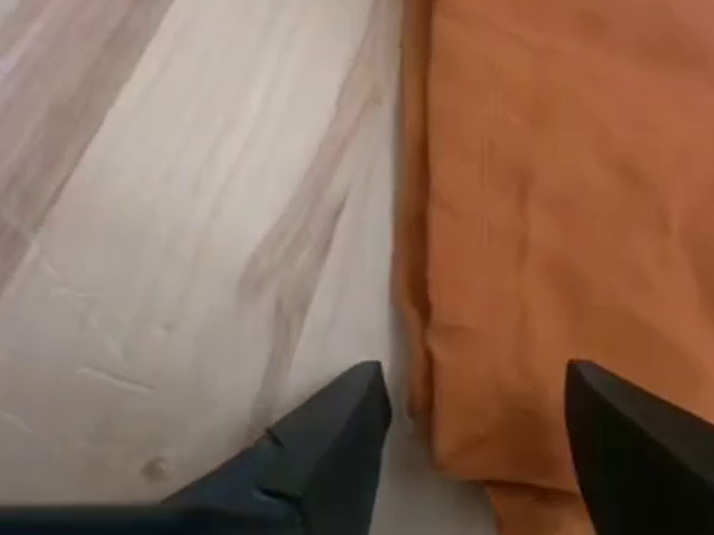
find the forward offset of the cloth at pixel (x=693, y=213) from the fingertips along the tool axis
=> Around 4.6 cm to go.
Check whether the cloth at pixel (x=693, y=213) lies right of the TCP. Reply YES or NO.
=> YES.
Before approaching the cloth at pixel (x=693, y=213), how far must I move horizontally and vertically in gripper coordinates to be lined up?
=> You'd move 5.8 cm right and 2.2 cm up.
